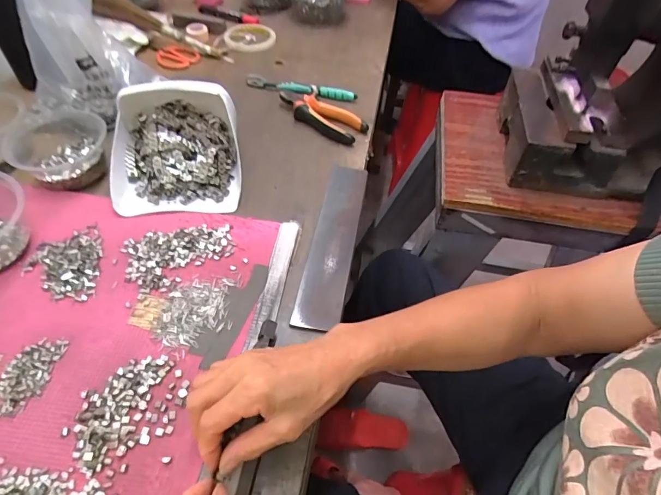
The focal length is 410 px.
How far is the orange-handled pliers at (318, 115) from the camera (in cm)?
64.3
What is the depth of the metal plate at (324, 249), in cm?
49.2
